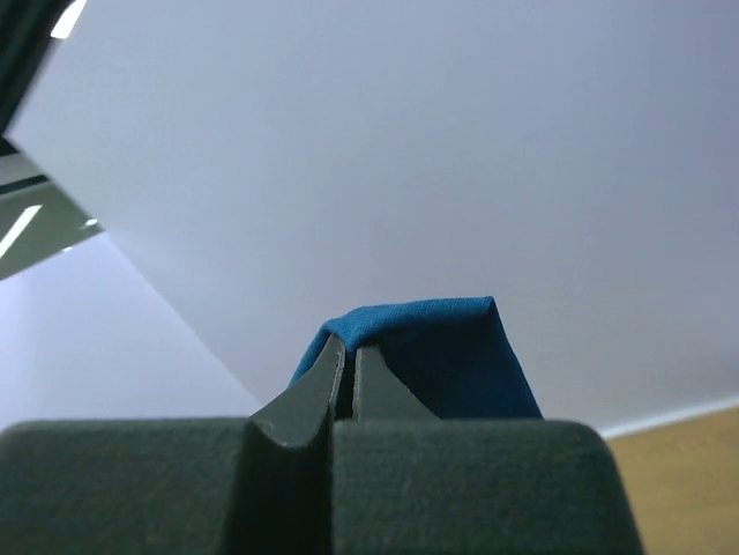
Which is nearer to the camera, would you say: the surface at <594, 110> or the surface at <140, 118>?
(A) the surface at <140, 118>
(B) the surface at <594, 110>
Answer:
B
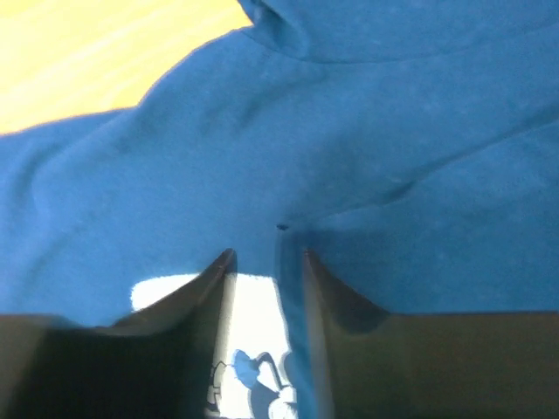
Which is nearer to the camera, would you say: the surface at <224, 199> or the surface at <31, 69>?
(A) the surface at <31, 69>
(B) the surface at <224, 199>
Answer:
B
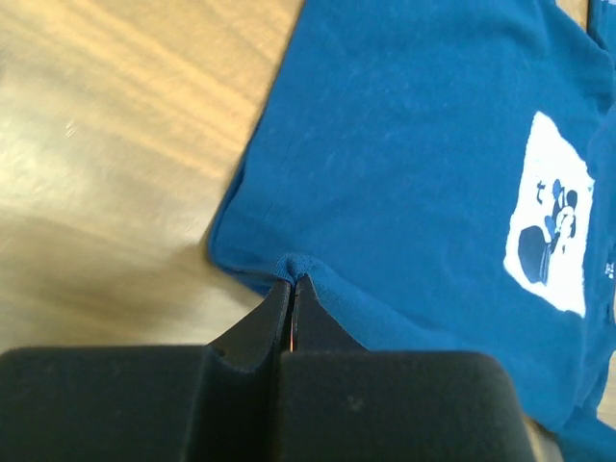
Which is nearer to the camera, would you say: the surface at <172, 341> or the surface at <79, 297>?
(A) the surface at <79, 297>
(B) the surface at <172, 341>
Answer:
A
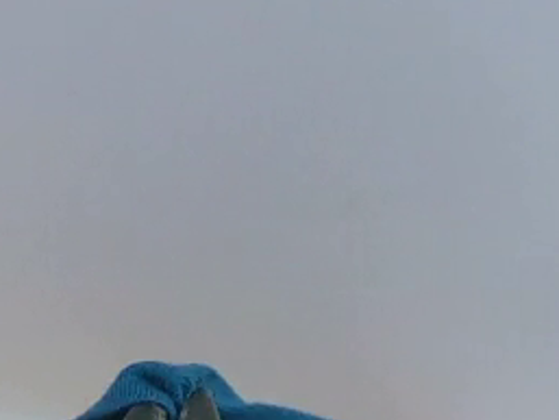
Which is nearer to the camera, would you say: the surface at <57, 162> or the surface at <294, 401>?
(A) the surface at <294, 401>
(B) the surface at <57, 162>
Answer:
B
